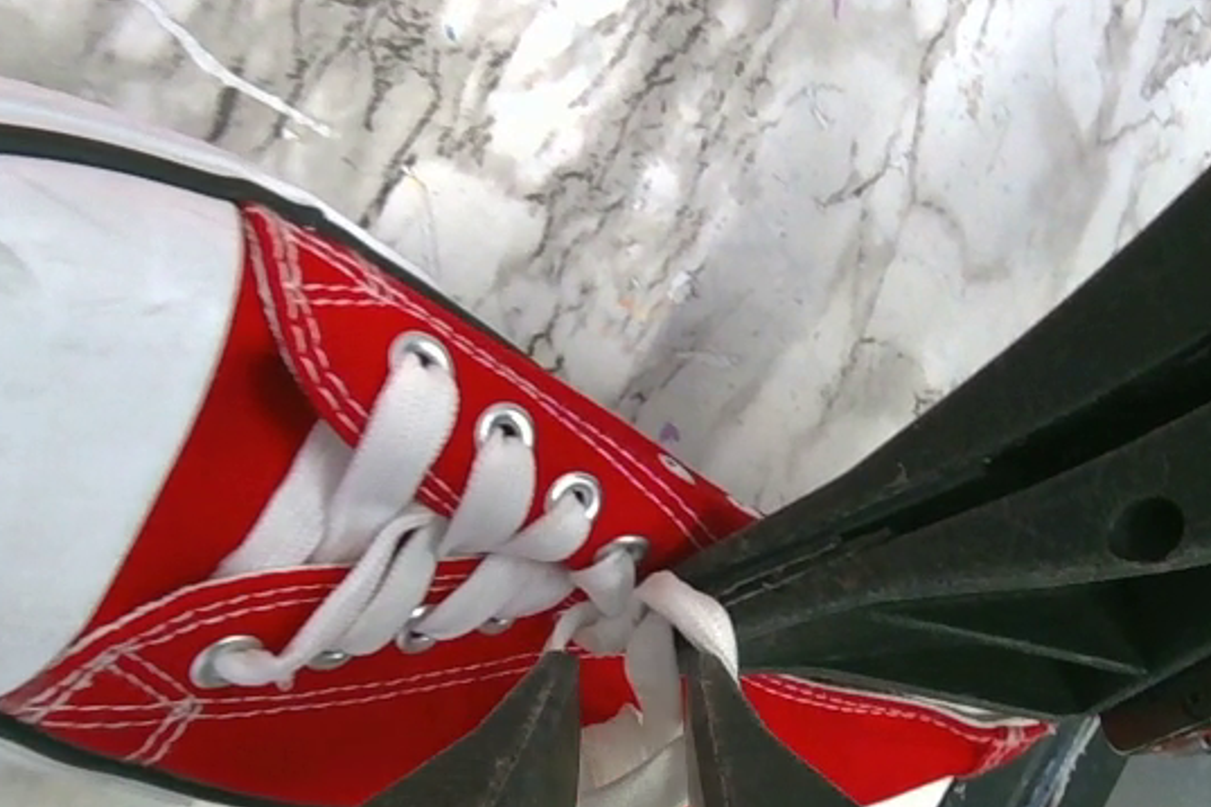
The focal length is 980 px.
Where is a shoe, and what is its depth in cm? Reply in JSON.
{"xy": [161, 499], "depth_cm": 11.7}
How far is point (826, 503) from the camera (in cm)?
14.9
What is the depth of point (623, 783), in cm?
16.7
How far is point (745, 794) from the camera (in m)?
0.090
